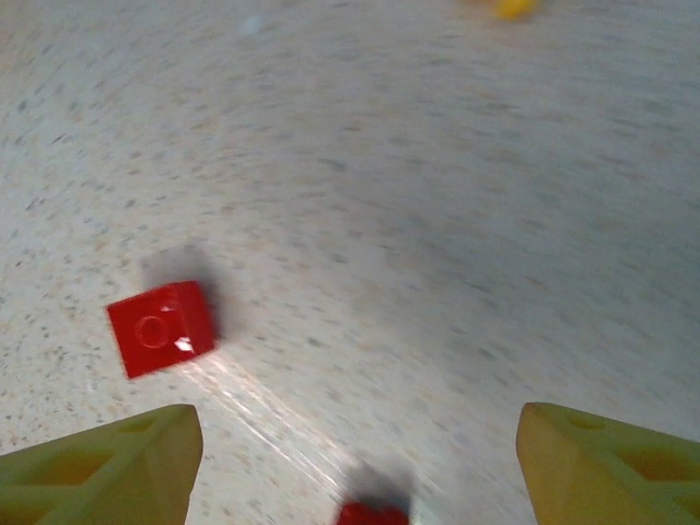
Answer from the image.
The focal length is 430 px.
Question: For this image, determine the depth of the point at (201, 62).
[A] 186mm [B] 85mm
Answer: [A]

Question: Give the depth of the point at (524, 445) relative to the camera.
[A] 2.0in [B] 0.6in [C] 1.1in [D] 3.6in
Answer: [D]

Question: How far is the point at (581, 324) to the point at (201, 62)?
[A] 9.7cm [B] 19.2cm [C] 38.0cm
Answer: [B]

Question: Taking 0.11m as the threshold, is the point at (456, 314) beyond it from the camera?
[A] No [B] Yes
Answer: [B]

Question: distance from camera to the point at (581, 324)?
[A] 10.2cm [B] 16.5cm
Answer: [B]

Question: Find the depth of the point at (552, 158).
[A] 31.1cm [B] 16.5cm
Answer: [B]

